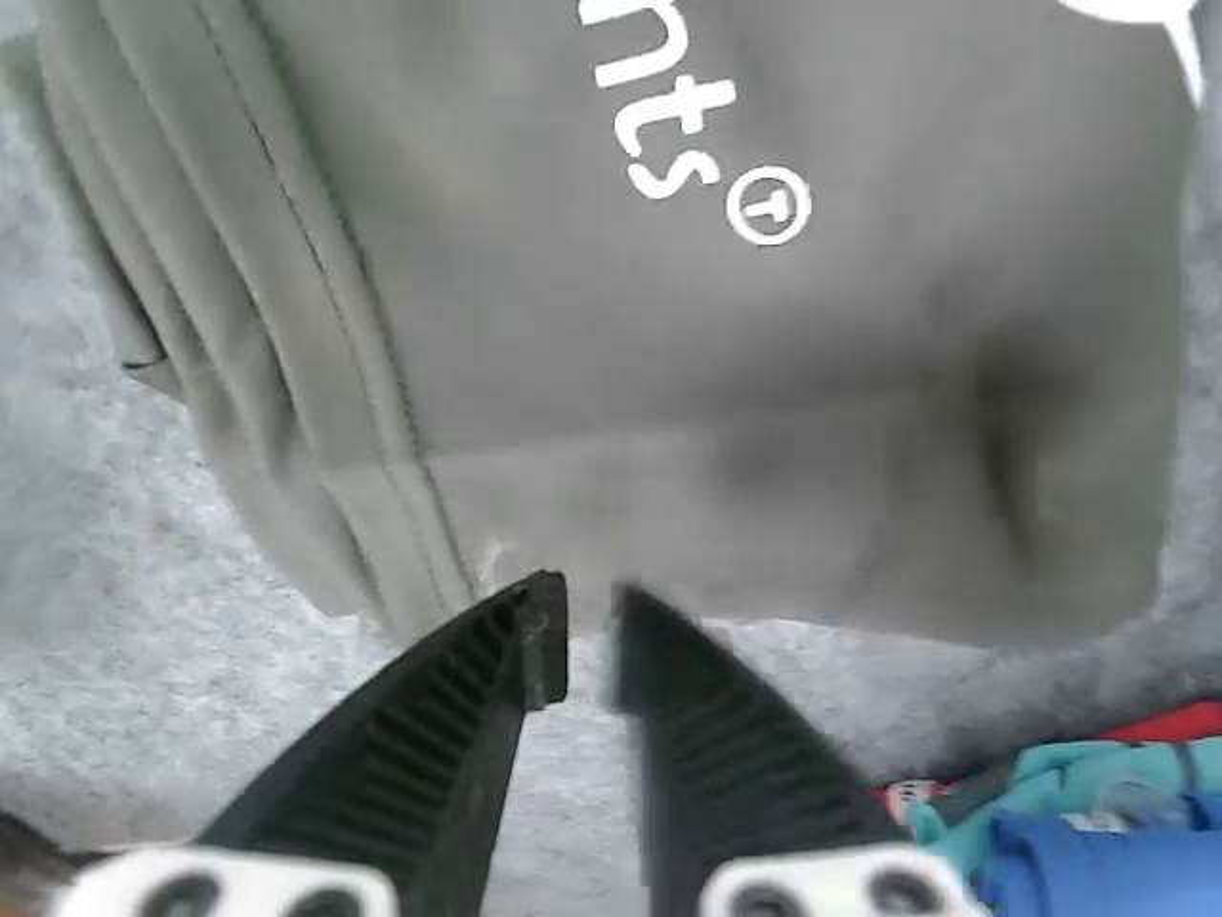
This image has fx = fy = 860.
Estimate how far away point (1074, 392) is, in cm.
16.0
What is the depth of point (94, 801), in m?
0.25
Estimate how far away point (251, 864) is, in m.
0.07
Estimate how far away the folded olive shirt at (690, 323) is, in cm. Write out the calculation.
Physical size ≈ 20.5 cm
Opposite edges: (113, 323), (1180, 323)
Apparent size = 1180 - 113 = 1067 px
Depth = focal length * physical size / apparent size = 860 * 20.5 / 1067 = 16.5 cm
